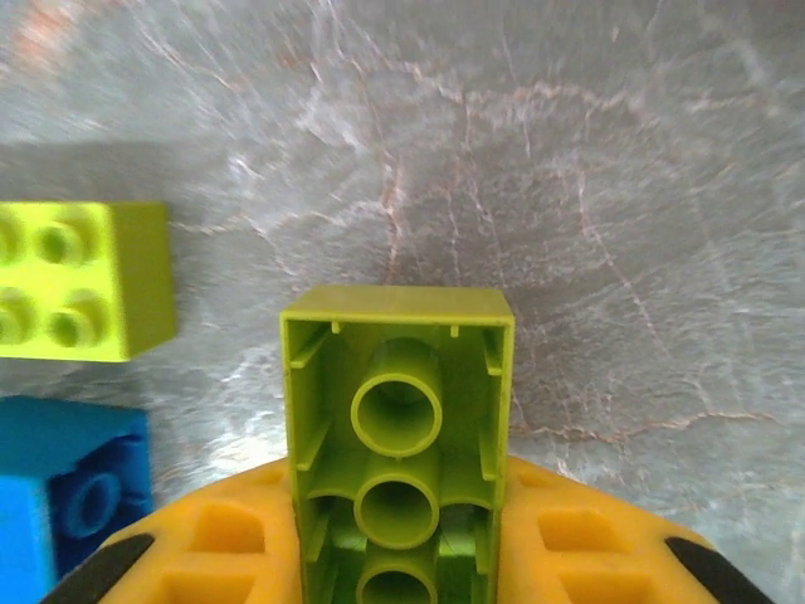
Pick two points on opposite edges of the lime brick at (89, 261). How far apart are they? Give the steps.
Actual size ≈ 3.1 cm
Endpoints: (89, 203), (89, 360)
Size in the image = 360 − 203 = 157 px
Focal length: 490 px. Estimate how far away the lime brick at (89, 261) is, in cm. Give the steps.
Depth = focal length × actual size / size in the image = 490 × 3.1 / 157 = 9.7 cm
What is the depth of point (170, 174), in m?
0.108
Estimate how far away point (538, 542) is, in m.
0.064
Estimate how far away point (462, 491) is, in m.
0.077
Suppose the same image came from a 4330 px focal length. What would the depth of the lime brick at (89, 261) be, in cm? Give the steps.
Depth = focal length × actual size / size in the image = 4330 × 3.1 / 157 = 85.5 cm
